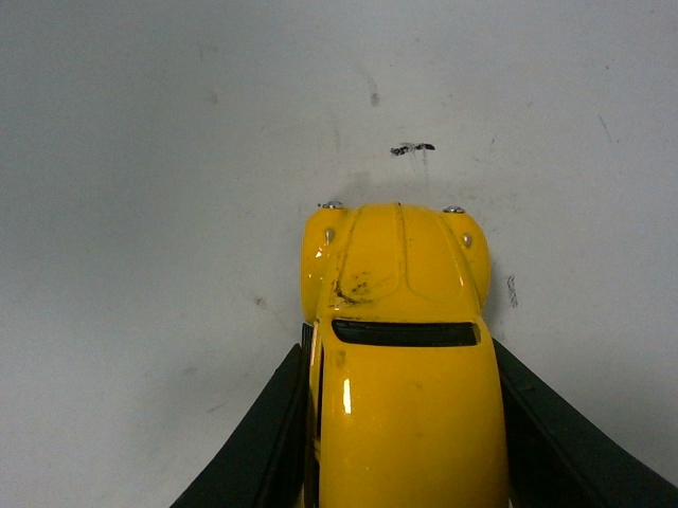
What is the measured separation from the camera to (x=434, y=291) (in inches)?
3.55

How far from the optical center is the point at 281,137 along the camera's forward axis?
13.6 centimetres

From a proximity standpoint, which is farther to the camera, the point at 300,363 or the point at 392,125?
the point at 392,125

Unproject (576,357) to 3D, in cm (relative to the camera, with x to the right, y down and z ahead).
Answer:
(6.9, 2.9, 12.2)

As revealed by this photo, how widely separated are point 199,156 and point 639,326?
144 mm

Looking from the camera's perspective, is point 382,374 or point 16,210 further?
point 16,210

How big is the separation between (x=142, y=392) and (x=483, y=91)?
14.4cm

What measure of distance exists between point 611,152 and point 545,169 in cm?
2.7

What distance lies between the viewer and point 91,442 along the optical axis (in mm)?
105

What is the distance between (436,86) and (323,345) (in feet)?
0.352

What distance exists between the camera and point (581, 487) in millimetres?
62

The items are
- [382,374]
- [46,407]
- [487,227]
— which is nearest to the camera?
[382,374]

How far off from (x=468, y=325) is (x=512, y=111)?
9.5 centimetres

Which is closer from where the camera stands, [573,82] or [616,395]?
[616,395]

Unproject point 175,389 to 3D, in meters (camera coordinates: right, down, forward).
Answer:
(-0.043, 0.034, 0.110)

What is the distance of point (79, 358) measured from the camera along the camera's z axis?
0.111 meters

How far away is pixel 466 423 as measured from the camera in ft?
0.244

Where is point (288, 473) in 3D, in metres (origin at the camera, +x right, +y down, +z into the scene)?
(-0.009, 0.037, 0.073)

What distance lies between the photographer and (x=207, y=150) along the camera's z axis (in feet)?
0.434

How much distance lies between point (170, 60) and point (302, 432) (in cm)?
12.8

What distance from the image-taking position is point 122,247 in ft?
0.397

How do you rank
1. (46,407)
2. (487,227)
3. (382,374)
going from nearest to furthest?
(382,374) → (46,407) → (487,227)

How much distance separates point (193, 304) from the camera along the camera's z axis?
0.117 metres
